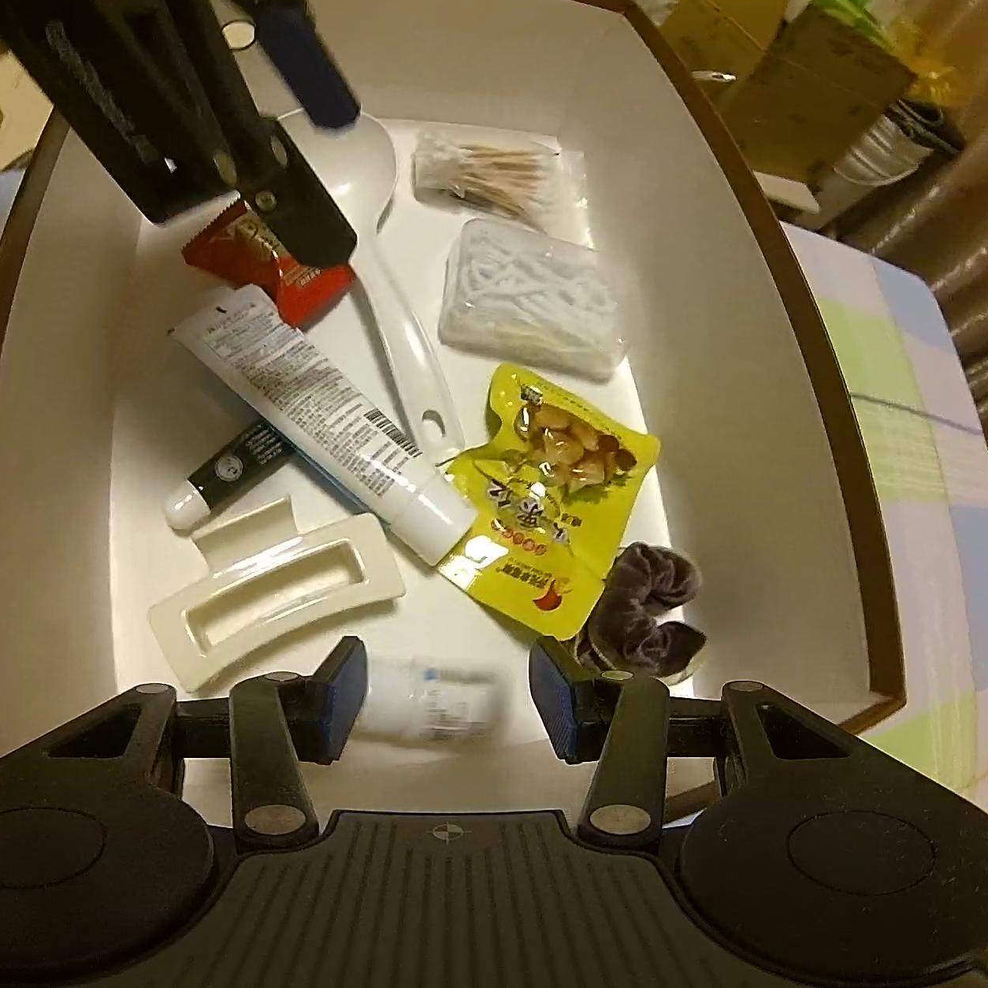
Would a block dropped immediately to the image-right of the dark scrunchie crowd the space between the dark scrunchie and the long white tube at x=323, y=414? no
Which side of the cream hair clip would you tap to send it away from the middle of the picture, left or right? right
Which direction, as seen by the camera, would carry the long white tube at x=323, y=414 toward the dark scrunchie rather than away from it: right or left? right
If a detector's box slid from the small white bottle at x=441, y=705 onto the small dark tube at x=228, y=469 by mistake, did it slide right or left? left
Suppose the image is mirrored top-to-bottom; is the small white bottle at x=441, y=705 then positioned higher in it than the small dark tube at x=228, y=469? yes
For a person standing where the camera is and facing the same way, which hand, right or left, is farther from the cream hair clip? right
